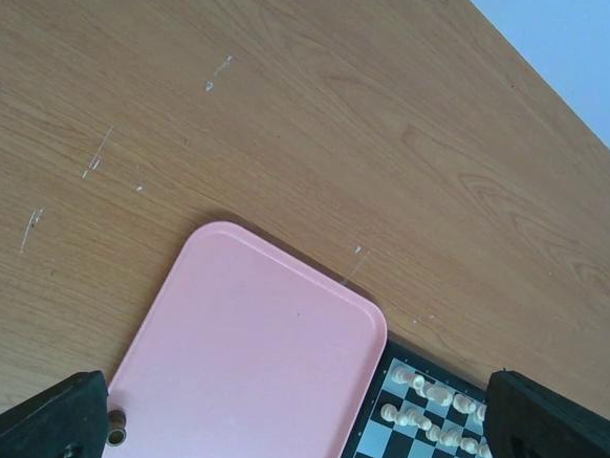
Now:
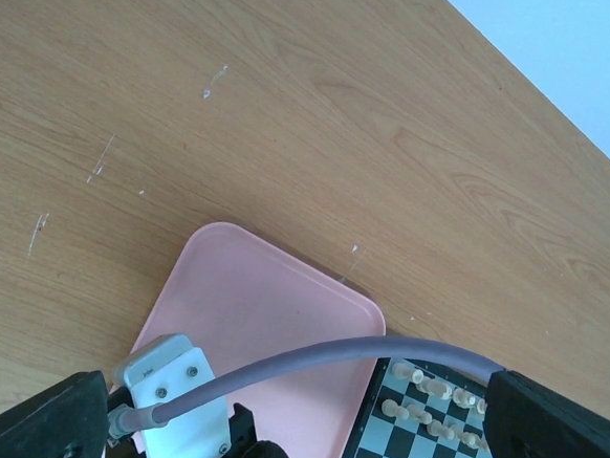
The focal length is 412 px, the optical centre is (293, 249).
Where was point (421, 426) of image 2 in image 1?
[420, 431]
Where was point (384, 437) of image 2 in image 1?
[382, 442]
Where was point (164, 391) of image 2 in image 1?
moved
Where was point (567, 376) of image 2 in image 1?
[567, 381]
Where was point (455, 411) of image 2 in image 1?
[454, 416]
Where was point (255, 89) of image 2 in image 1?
[259, 82]
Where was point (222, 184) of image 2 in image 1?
[223, 182]
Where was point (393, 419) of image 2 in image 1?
[392, 424]
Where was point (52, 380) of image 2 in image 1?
[45, 382]
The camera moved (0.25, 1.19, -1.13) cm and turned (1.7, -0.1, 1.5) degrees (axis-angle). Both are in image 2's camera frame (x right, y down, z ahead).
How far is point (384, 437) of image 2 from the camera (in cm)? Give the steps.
In image 1: (382, 442)
Lens distortion: small
Corrected for the turn = (382, 442) rotated by (-1.7, 0.1, -1.5) degrees = (389, 455)
Disparity in y = 455 - 437 = 18 px
Pixels from centre = 455 - 249 = 206 px
Depth = (focal length * move down - pixels from centre * move ahead) / disparity = (412 * 1.19 - 206 * (-1.13)) / 18 = (490.28 - (-232.78)) / 18 = 723.06 / 18 = 40.2 cm
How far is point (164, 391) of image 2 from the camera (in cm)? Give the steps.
In image 1: it moved, so can't triangulate
Depth by eye: about 21.1 cm
